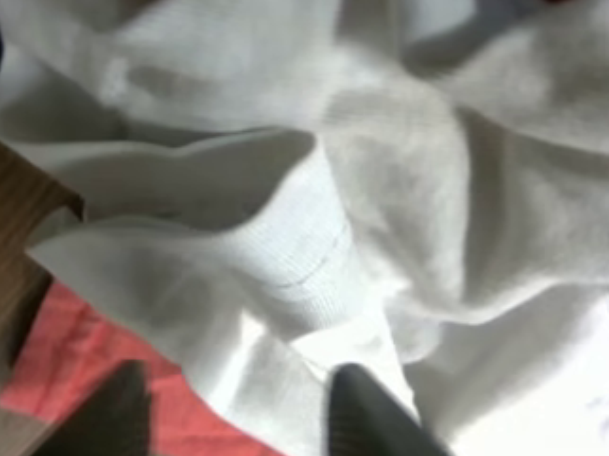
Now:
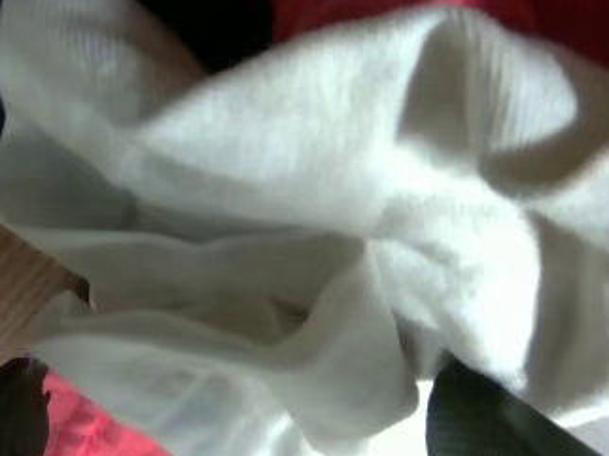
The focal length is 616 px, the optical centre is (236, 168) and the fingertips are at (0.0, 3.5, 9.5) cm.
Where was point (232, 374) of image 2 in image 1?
[209, 271]
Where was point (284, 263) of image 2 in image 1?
[251, 160]
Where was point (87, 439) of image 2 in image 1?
[85, 355]
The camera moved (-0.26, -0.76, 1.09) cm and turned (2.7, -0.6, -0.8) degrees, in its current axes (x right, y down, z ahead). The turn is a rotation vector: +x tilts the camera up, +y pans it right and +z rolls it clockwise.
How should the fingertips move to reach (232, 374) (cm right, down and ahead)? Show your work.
In image 1: (209, 271)
Lens distortion: small
Corrected for the turn = (209, 271) rotated by (-2.7, 0.6, 0.8) degrees = (214, 301)
Shift in y = 301 - 374 = -73 px
Pixels from centre = 301 - 168 = 133 px
Depth = (focal length · move down - pixels from centre · move ahead) / shift = (616 · (-0.76) - 133 · 1.09) / (-73) = (-468.16 - 144.97) / (-73) = -613.13 / (-73) = 8.4 cm
Right of the camera = (x - centre x) · depth / focal length = (232 - 236) · 8.4 / 616 = -0.1 cm
Down from the camera = (y - centre y) · depth / focal length = (374 - 168) · 8.4 / 616 = 2.8 cm
From the fingertips = (right, down, depth) - fingertips = (-0.1, 2.8, 8.4) - (0.0, 3.5, 9.5) = (-0.1, -0.7, -1.1) cm
Between the fingers? maybe
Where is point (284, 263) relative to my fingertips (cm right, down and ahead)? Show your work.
In image 1: (251, 160)
Lens distortion: small
Corrected for the turn = (251, 160) rotated by (-2.7, 0.6, 0.8) degrees = (257, 189)
Shift in y = 189 - 263 = -74 px
Pixels from centre = 189 - 168 = 21 px
Depth = (focal length · move down - pixels from centre · move ahead) / shift = (616 · (-0.76) - 21 · 1.09) / (-74) = (-468.16 - 22.89) / (-74) = -491.05 / (-74) = 6.6 cm
Right of the camera = (x - centre x) · depth / focal length = (284 - 236) · 6.6 / 616 = 0.5 cm
Down from the camera = (y - centre y) · depth / focal length = (263 - 168) · 6.6 / 616 = 1.0 cm
From the fingertips = (right, down, depth) - fingertips = (0.5, 1.0, 6.6) - (0.0, 3.5, 9.5) = (0.5, -2.5, -2.9) cm
Between the fingers? no
